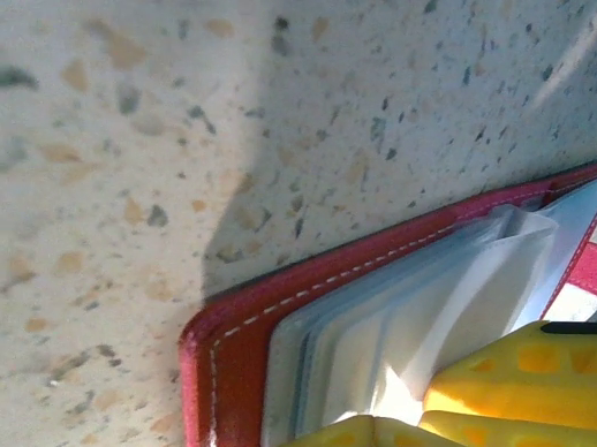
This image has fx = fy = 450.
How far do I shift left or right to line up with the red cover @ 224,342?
left 2.0 centimeters
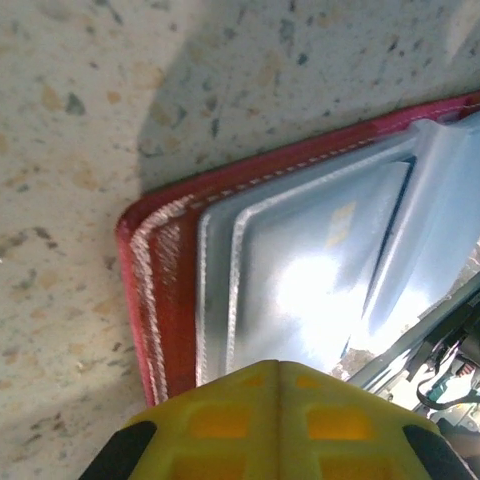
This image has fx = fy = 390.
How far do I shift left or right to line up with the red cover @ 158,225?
left 1.8 centimeters
